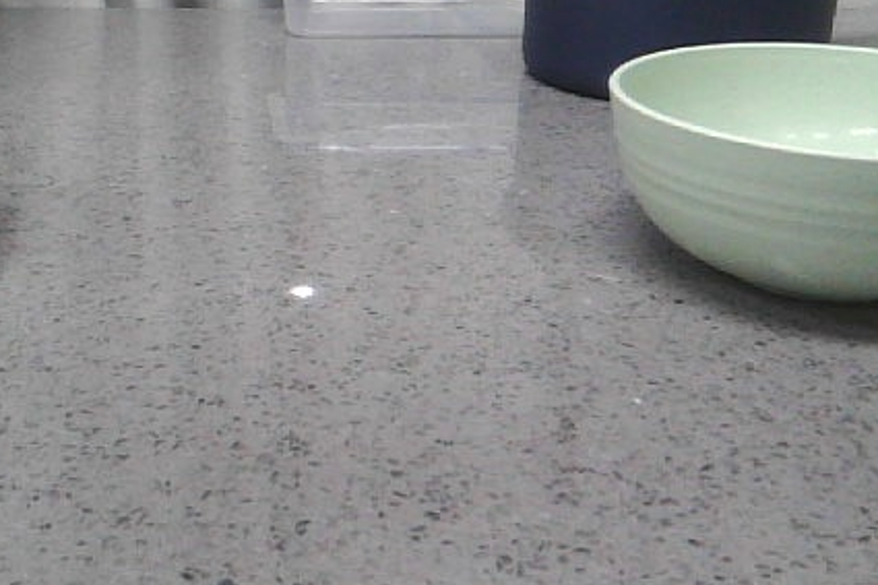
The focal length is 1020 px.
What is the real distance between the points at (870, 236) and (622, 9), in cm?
25.6
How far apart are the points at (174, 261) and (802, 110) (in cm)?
24.3
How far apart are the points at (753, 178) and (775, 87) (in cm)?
12.4
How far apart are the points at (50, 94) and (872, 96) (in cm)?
58.7
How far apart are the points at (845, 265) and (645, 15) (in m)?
0.246
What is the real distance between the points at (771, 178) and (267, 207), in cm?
13.0
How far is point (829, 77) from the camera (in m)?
0.366
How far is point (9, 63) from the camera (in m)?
0.762
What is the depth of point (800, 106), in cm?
37.1
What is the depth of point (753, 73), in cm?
37.1
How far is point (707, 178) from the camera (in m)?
0.276
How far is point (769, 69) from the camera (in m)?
0.370
